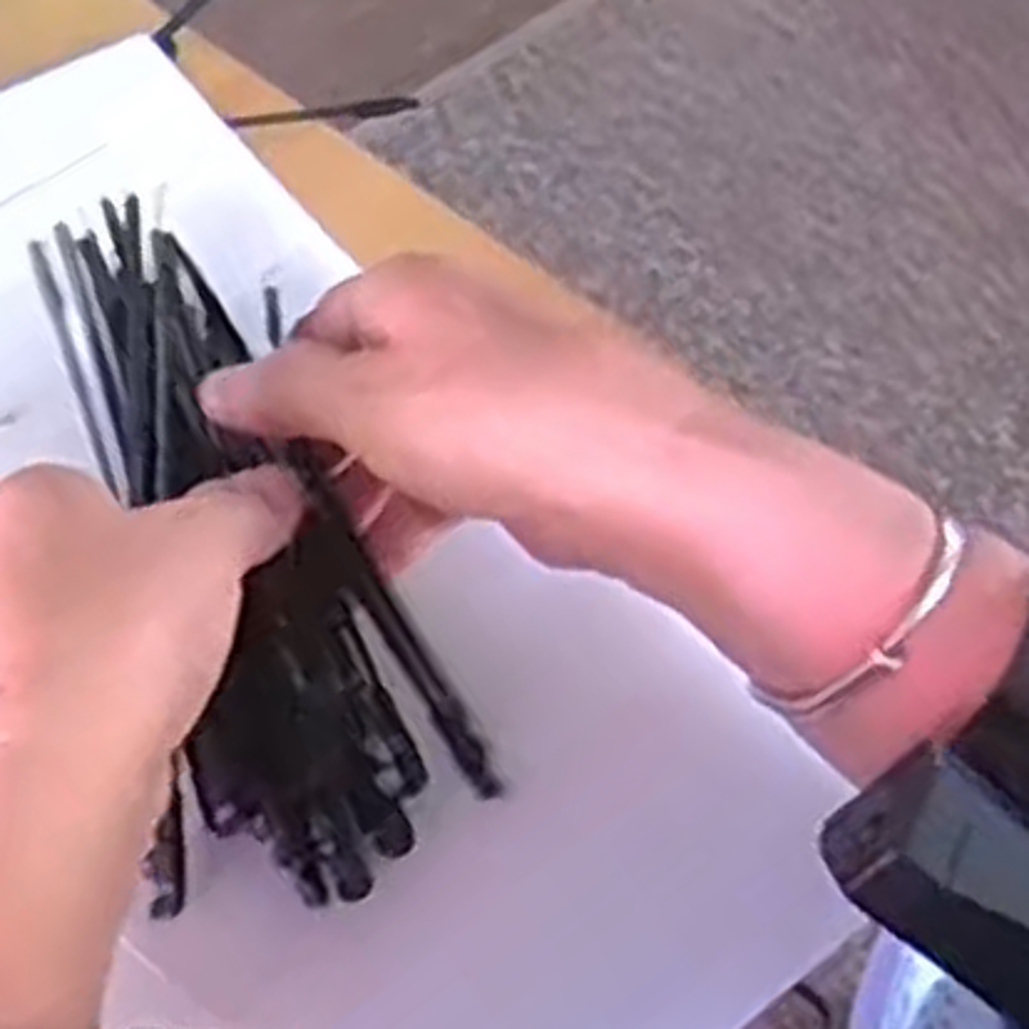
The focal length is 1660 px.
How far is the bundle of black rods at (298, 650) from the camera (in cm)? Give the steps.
Edges: (29, 241), (397, 859)
Actual size ≈ 18.6 cm
Size in pixels = √((397 - 29)² + (859 - 241)²) = 719 px
Distance from the camera = focal length × actual size / size in pixels = 1660 × 18.6 / 719 = 42.9 cm
